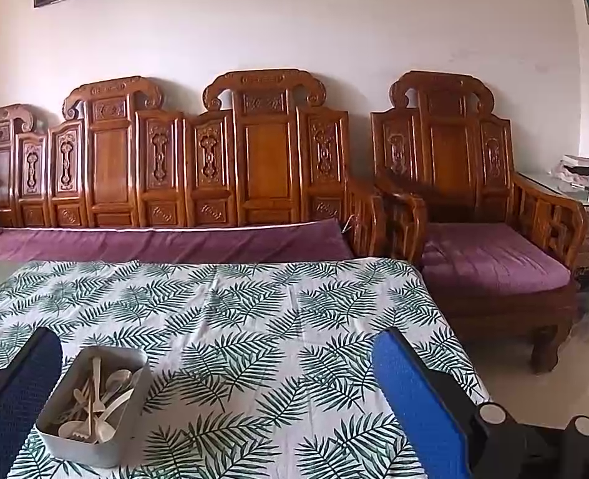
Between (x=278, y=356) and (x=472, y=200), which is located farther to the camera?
(x=472, y=200)

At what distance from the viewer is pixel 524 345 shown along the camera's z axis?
1393 mm

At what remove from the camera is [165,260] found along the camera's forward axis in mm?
1257

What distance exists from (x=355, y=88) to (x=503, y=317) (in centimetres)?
109.1

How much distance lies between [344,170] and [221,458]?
1318 millimetres

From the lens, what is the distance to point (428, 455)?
8.3 cm

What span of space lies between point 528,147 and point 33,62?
2539 mm

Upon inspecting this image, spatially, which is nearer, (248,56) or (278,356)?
(278,356)

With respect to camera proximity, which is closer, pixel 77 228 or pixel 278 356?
pixel 278 356

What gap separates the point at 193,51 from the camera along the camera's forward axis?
1504 millimetres

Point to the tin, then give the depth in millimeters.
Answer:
(93, 405), 481 millimeters

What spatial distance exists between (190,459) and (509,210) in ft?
5.485

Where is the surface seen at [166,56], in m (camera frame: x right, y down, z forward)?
(-0.540, -0.818, 1.504)

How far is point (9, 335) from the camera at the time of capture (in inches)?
24.69

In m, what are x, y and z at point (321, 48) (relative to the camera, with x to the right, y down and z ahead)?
(0.144, -0.814, 1.517)

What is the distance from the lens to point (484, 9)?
4.730ft

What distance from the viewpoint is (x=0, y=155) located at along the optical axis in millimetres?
1549

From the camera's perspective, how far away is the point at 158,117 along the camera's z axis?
1551mm
